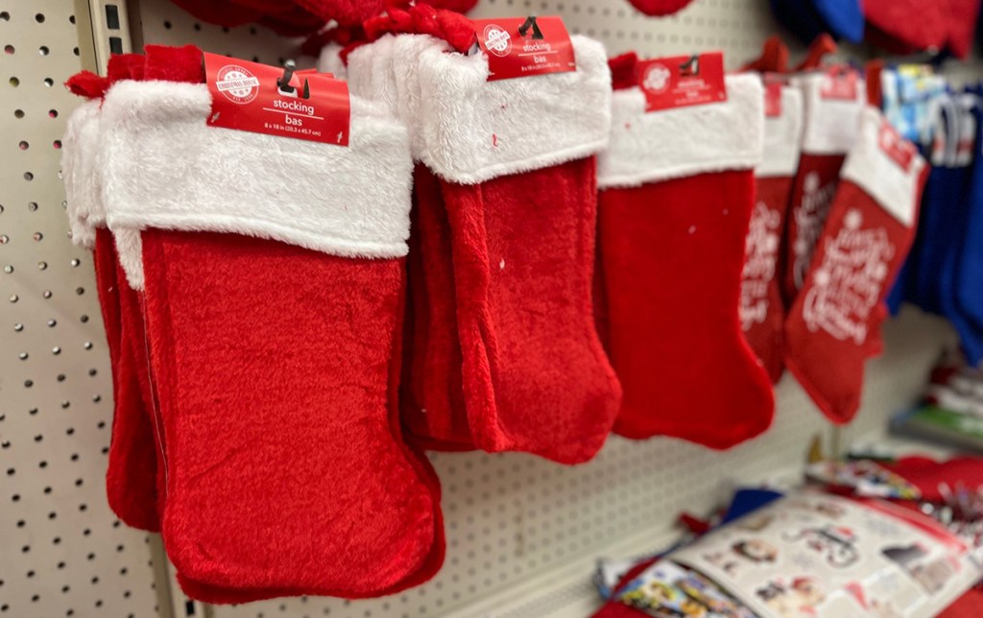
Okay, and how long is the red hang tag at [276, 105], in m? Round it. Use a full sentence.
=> The maximum extent of the red hang tag at [276, 105] is roughly 0.11 meters.
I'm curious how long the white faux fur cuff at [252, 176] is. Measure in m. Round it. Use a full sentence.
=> The longest side of the white faux fur cuff at [252, 176] is approximately 0.23 meters.
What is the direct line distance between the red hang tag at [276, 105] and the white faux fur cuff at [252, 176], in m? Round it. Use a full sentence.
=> The vector from the red hang tag at [276, 105] to the white faux fur cuff at [252, 176] has a length of 0.06 meters.
